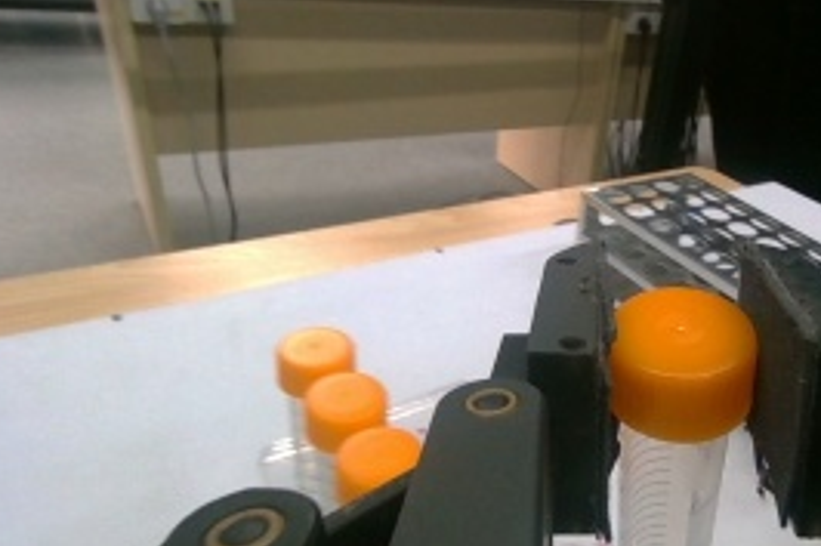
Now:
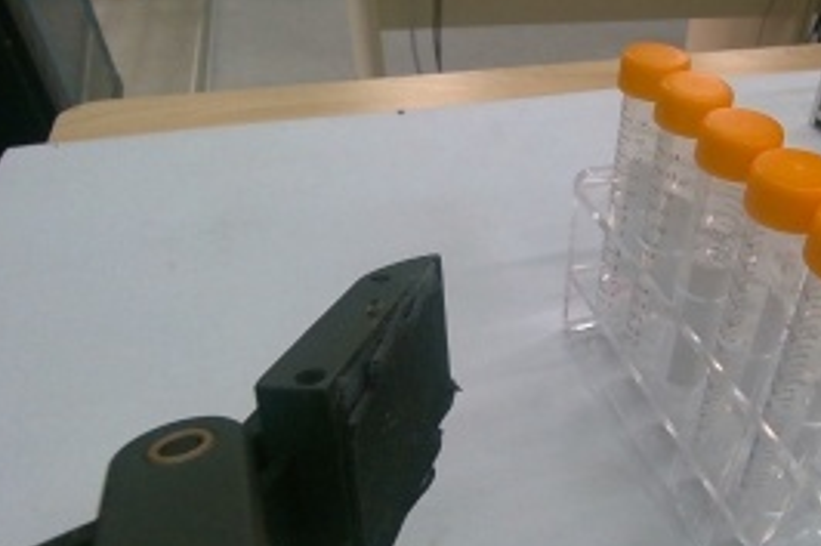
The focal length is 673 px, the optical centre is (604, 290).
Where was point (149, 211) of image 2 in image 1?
out of view
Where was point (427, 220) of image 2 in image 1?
[127, 467]
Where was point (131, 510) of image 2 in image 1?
on the gripper
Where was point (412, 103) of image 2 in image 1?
[138, 299]
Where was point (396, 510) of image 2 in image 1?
on the gripper
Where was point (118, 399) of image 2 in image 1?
out of view
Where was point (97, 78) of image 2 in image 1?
out of view
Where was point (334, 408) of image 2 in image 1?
on the gripper
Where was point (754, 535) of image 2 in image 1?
out of view
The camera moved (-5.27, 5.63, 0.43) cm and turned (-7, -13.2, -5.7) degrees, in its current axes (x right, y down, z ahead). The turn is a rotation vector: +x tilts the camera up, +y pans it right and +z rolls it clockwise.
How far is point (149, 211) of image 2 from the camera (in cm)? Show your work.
Same point in image 1: out of view, so can't triangulate
Depth by eye ≈ 31.4 cm
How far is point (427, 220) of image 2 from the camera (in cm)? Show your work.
Same point in image 1: (127, 467)
Lens distortion: small
Corrected for the turn = (127, 467) rotated by (7, 13.2, 5.7) degrees = (328, 331)
Disparity in y = 331 - 220 = 111 px
Pixels from centre = 331 - 290 = 41 px
Depth = (focal length · move down - pixels from centre · move ahead) / disparity = (673 · 5.63 - 41 · 0.43) / 111 = (3788.99 - 17.63) / 111 = 3771.36 / 111 = 34.0 cm
